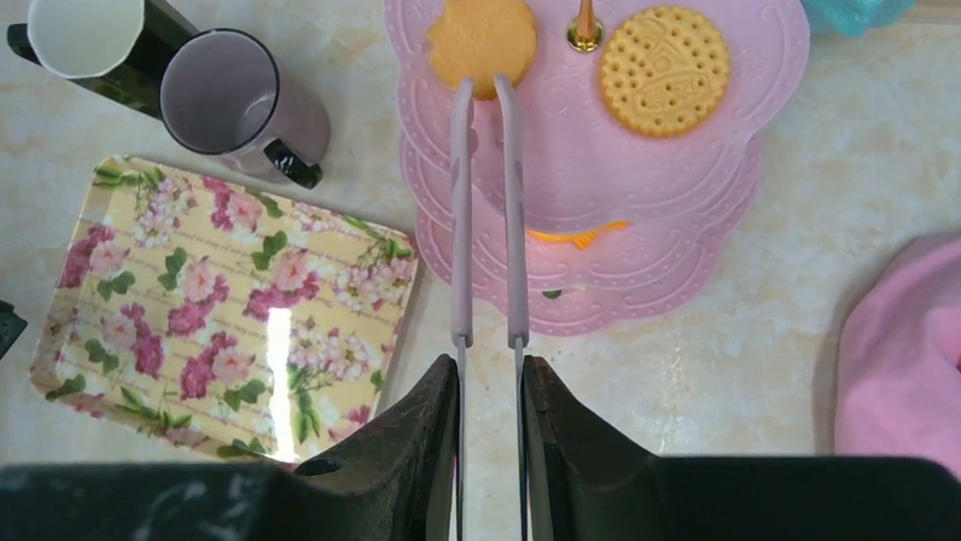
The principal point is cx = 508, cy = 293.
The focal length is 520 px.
In mm, how far is the round orange biscuit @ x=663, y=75 from the fingertips along x, y and z, given camera axes x right, y forward, z up? Positive values mean it lies in that axis's positive direction from the fingertips. [60, 39, 99]
Relative to the point where the closed fingertips meet, find the position of the black mug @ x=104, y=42 along the camera axes x right, y forward, z up. Give the answer in mm. [-257, 183, 182]
